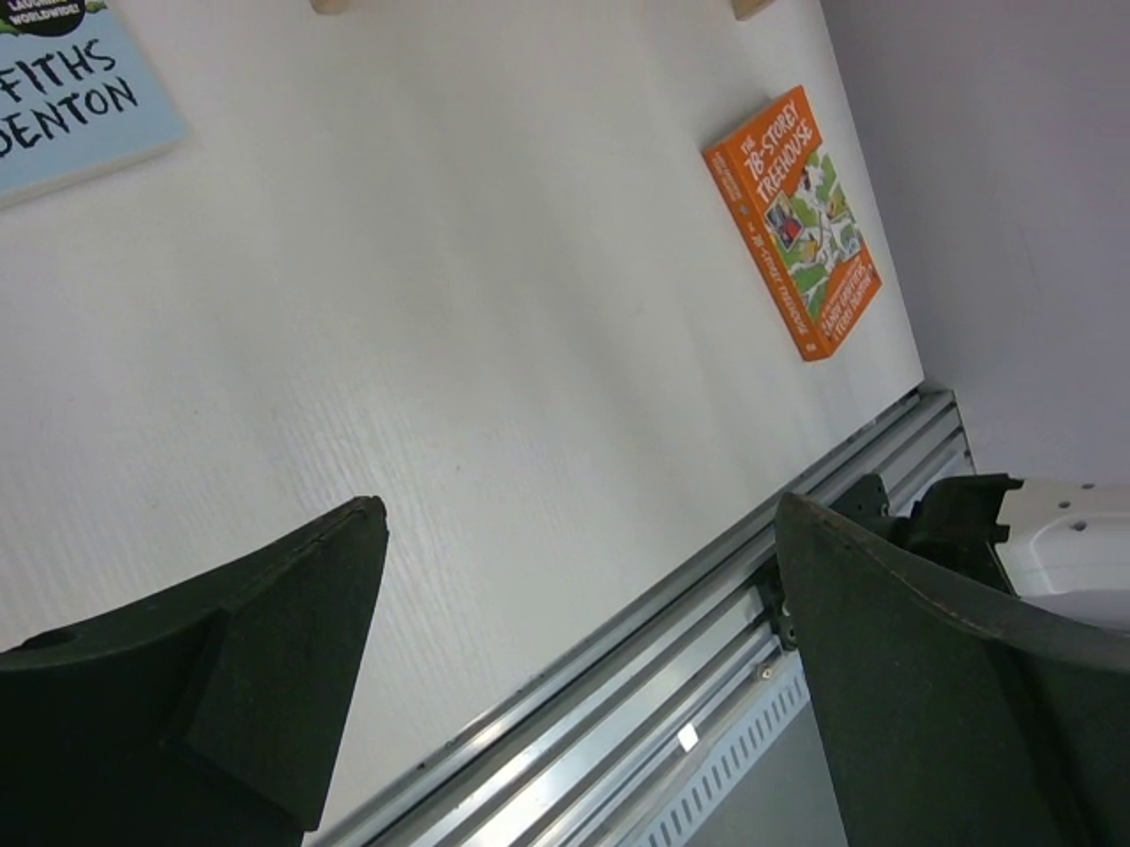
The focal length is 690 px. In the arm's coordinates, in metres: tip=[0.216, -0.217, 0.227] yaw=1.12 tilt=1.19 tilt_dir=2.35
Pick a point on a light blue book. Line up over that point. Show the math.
Light blue book: at (89, 110)
Spot straight below the gripper: (286, 538)
Offset right in the image ≈ -0.096 m
Offset up in the image ≈ 0.158 m
Image right, in the arm's axes = (cos(yaw), sin(yaw)) = (cos(1.12), sin(1.12)) = (0.436, 0.900)
Image up, in the arm's axes = (-sin(yaw), cos(yaw)) = (-0.900, 0.436)
Move = offset right × image right + offset up × image up = -0.096 × (0.436, 0.900) + 0.158 × (-0.900, 0.436) = (-0.184, -0.018) m
Goal = tip + move = (0.216, -0.217) + (-0.184, -0.018) = (0.032, -0.235) m
Distance to move = √((-0.184)² + (-0.018)²) = 0.185 m
Lined up before moving (within 0.02 m)? 0.185 ≥ 0.02, so no
